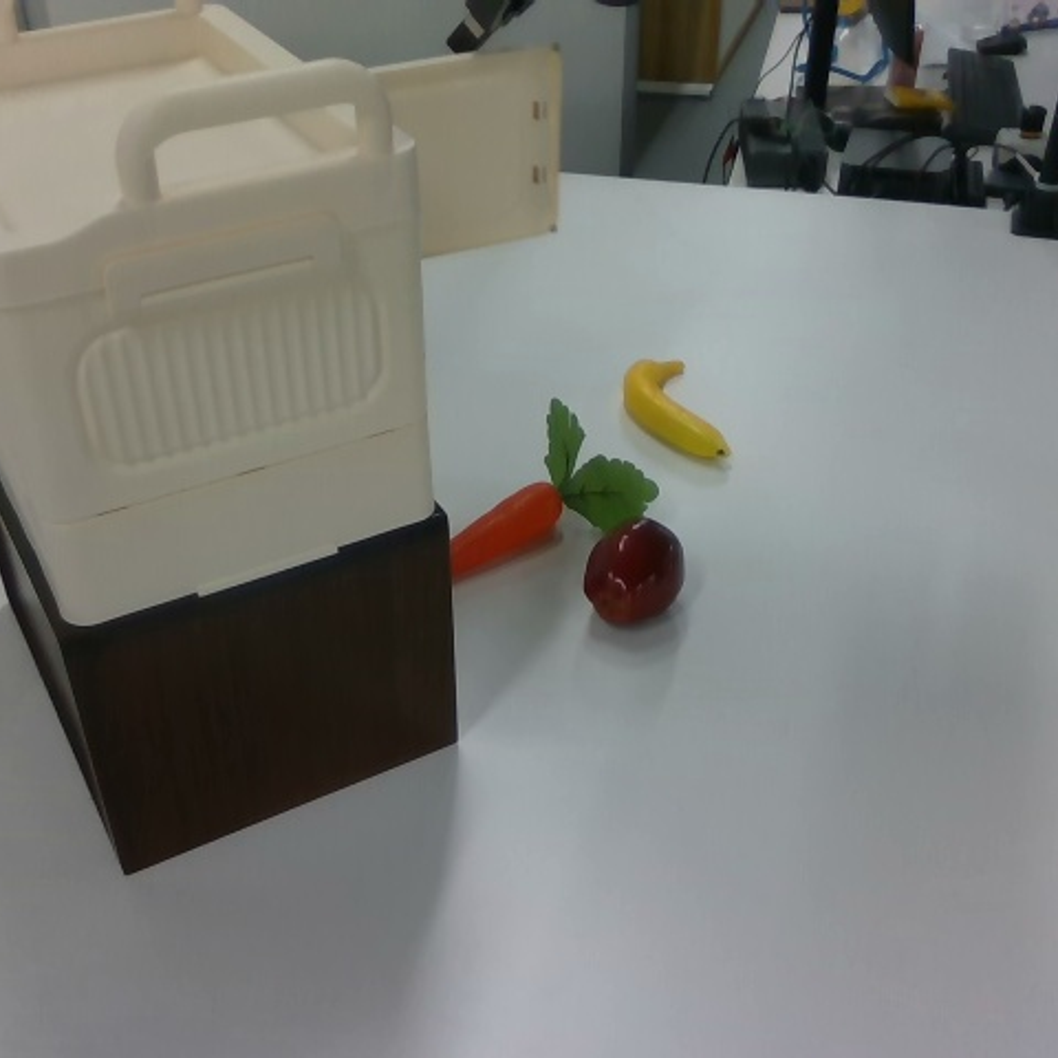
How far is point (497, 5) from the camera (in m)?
0.986
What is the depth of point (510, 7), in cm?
102.1
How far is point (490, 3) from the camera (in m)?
0.991
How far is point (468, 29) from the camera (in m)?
1.047
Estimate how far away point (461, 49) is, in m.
1.059
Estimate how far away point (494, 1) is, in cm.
98.4
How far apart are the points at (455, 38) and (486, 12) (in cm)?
4.7
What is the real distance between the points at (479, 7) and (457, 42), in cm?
4.6
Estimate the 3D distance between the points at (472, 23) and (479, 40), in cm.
1.5
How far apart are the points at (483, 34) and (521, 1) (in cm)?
4.8
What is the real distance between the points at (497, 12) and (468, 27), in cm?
5.8
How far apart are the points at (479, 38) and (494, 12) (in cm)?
5.9
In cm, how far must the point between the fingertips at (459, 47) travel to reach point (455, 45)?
0.8
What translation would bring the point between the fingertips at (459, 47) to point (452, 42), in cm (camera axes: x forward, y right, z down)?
-0.7, -0.5, -0.1
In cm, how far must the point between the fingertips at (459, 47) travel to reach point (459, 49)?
1.3
